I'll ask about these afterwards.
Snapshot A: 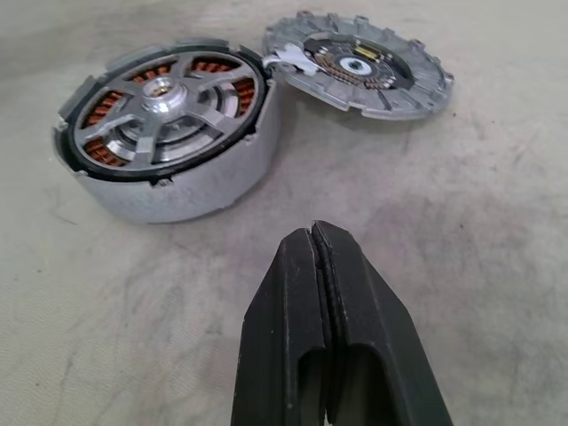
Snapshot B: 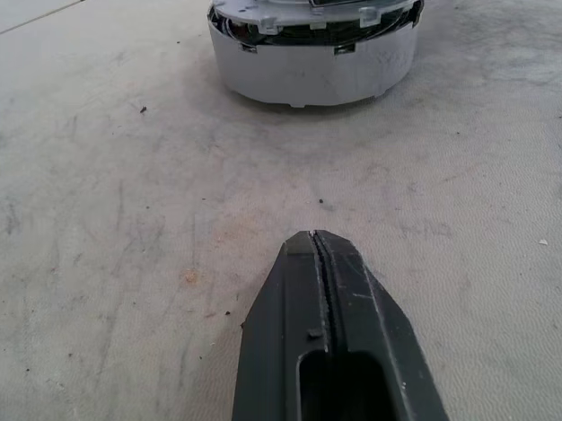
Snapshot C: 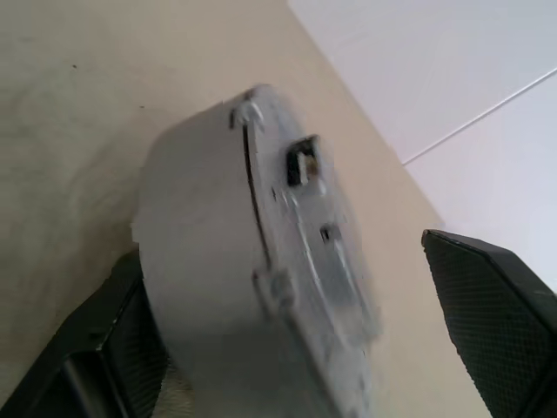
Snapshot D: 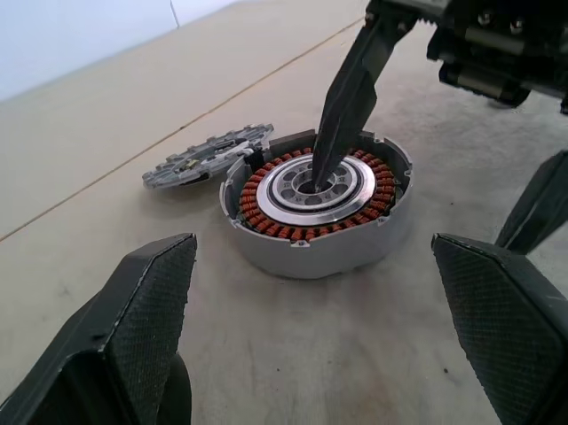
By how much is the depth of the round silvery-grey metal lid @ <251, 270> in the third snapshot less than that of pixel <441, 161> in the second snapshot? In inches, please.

2.2 in

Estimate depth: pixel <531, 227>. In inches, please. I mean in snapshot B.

about 3.8 in

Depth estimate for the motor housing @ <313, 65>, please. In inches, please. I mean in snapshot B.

about 4.8 in

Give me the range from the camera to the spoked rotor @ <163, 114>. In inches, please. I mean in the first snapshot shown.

about 5.3 in

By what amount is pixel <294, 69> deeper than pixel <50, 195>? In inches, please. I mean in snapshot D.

about 4.5 in

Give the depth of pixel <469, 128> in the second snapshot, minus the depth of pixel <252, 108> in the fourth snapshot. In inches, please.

-7.2 in

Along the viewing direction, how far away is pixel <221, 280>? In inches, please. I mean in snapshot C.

about 2.4 in

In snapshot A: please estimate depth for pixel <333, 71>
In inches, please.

about 6.0 in

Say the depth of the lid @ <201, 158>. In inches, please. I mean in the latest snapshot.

about 9.1 in

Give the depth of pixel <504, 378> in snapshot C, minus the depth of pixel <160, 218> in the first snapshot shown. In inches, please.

-2.4 in

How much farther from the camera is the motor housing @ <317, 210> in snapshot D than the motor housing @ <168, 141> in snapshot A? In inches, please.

1.2 in

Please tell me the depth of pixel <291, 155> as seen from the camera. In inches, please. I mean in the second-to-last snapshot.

about 3.2 in

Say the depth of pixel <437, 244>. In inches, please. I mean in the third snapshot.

about 3.8 in

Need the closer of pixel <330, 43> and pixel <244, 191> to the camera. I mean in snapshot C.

pixel <244, 191>

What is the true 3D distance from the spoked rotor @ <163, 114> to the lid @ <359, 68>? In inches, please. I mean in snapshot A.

about 3.5 in

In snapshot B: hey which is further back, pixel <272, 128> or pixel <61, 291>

pixel <272, 128>

